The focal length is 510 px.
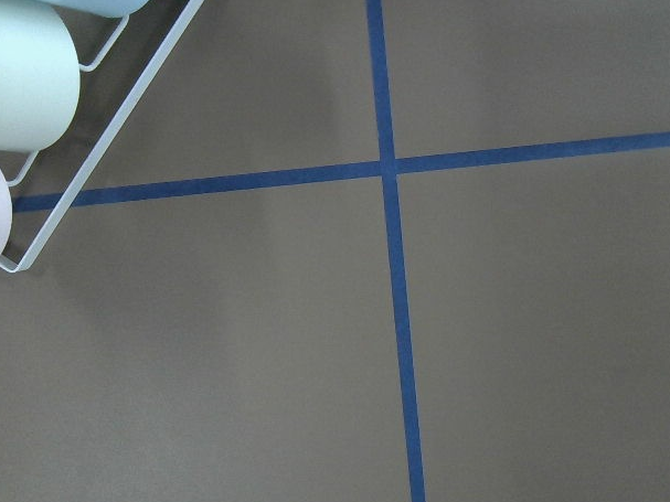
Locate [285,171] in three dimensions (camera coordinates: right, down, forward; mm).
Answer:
(-32, -52, 336)

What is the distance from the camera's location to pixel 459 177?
1.101 feet

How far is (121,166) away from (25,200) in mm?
67

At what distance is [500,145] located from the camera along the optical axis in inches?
13.15

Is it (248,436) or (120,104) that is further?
(248,436)

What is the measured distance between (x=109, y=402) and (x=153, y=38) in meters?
0.24

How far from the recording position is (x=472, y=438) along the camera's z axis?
0.35 meters

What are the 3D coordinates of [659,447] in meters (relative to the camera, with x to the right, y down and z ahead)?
(0.227, 0.137, 0.352)

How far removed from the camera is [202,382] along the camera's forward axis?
0.35m

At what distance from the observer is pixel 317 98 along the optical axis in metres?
0.33

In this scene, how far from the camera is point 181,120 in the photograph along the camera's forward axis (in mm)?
333

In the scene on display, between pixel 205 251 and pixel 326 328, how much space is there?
95 millimetres

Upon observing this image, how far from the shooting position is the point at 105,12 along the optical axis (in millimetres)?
245

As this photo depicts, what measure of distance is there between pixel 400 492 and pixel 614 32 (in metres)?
0.34

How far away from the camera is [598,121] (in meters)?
0.33

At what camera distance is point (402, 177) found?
13.22 inches

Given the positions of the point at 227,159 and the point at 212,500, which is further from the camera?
the point at 212,500

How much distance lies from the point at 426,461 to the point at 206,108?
28.0 centimetres

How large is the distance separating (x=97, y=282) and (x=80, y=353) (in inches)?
1.98

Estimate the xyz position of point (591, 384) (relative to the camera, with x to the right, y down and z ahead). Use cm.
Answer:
(17.6, 9.2, 34.8)

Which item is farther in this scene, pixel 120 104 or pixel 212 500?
pixel 212 500
